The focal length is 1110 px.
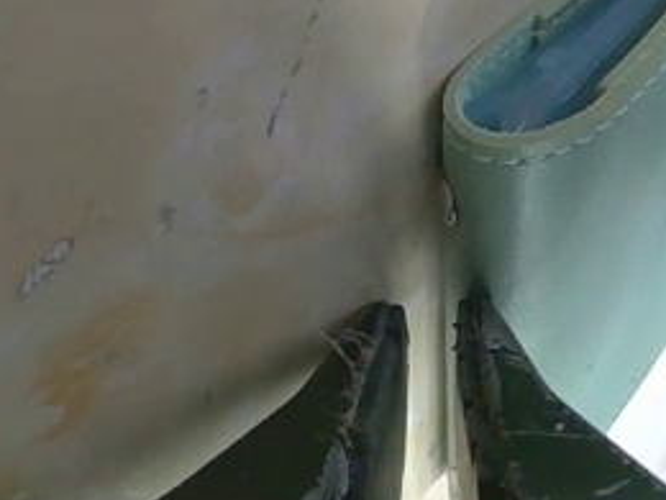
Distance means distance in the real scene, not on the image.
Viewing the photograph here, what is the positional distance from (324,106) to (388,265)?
0.120 feet

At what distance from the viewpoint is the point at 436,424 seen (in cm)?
19.1

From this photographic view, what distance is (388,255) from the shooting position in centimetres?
14.3

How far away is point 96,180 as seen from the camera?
3.65 inches

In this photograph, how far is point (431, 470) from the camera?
20.2 centimetres

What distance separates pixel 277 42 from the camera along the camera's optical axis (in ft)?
0.334

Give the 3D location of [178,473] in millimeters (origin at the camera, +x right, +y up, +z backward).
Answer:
(-17, -25, -130)

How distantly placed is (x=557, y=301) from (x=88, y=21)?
9.4cm

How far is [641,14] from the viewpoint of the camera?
0.145m

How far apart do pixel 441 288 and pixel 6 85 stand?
9.3 cm

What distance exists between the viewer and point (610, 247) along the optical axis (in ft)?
0.524

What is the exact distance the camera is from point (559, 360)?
171 mm

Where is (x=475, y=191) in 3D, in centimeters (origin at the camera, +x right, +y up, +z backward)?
(1.7, 0.7, -13.2)

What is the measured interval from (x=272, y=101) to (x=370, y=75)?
0.015 meters

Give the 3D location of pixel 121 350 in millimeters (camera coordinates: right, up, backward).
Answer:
(-20, -9, -108)

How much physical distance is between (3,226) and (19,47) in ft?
0.050

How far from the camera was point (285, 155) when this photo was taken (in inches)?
4.44

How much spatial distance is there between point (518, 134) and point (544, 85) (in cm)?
1.5
